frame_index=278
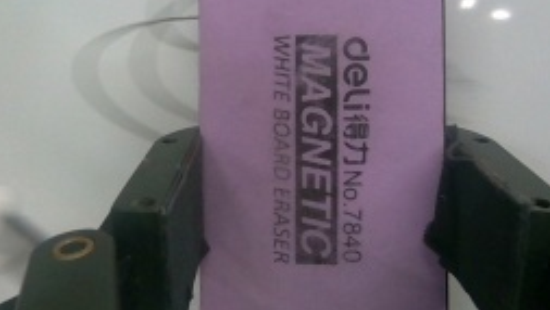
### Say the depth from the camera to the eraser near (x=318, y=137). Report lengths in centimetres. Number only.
8.6

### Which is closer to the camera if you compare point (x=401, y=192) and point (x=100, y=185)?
point (x=401, y=192)

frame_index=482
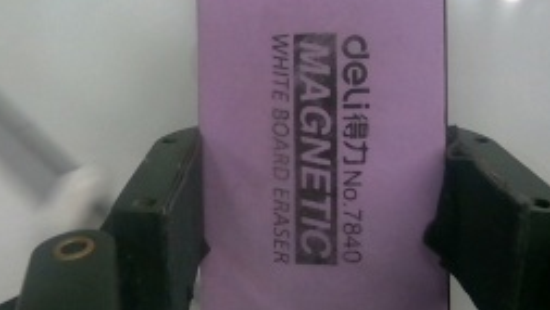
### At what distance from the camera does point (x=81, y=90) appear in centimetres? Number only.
14.8

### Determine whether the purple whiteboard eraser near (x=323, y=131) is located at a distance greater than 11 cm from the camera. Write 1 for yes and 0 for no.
0

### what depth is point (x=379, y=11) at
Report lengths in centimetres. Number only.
8.0

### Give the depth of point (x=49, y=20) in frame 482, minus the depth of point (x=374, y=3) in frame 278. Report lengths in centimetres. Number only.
7.1

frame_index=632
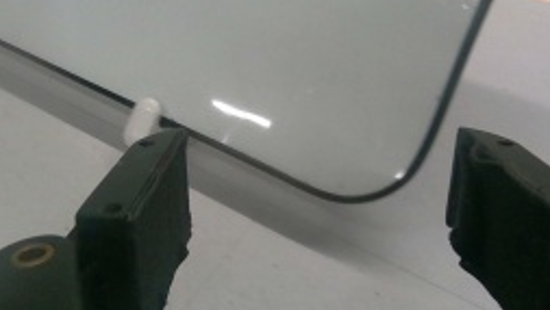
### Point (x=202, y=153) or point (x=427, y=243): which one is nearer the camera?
point (x=427, y=243)

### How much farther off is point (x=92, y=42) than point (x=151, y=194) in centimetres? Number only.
14.5

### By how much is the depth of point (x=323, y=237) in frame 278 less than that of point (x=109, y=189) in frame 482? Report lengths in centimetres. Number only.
5.6

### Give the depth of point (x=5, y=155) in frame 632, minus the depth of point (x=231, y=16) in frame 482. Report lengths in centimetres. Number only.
14.2

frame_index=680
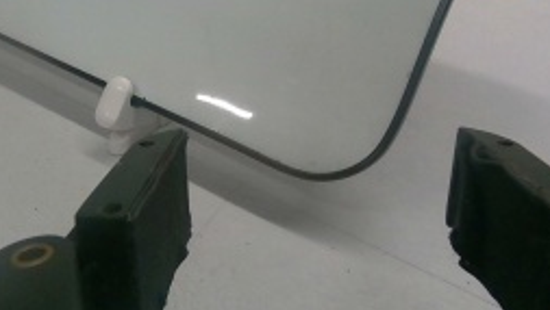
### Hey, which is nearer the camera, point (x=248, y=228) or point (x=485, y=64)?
point (x=248, y=228)

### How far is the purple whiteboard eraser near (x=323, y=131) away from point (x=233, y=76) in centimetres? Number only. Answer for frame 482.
1.9

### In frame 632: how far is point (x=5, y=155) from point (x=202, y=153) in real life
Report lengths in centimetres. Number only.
9.4

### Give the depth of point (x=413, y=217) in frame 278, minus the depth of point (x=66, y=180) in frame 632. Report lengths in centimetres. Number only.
-12.9

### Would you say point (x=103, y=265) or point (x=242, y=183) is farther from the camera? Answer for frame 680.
point (x=242, y=183)

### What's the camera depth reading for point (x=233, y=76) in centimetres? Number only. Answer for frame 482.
8.5

